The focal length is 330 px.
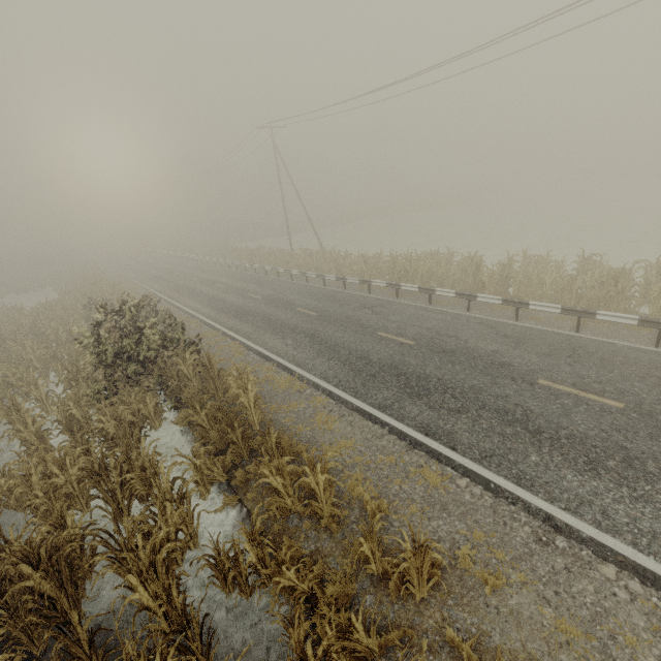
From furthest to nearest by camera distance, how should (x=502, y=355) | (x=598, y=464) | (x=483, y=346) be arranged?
1. (x=483, y=346)
2. (x=502, y=355)
3. (x=598, y=464)

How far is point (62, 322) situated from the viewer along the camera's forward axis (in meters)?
18.7

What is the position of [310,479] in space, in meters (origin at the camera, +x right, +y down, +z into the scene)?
(-0.36, 2.67, 5.92)

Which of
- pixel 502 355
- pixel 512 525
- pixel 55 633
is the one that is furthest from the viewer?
pixel 502 355

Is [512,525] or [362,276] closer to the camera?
[512,525]

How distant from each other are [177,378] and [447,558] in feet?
30.9

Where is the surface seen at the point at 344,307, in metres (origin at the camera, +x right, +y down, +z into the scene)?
(0.71, -1.18, 16.73)

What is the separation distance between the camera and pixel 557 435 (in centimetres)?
709

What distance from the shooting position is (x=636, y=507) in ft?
18.0

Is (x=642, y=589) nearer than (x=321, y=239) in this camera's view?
Yes

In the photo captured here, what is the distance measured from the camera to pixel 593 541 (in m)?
5.20

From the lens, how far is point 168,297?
25062mm

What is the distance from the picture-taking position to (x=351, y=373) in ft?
35.4

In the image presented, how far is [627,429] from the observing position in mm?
6922

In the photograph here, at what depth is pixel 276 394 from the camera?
10742 mm

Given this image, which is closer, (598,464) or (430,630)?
(430,630)

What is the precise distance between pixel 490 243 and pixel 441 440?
27408 mm

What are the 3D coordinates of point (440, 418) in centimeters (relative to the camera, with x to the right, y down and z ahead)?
(272, 219, 818)

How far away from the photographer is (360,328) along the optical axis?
45.4 ft
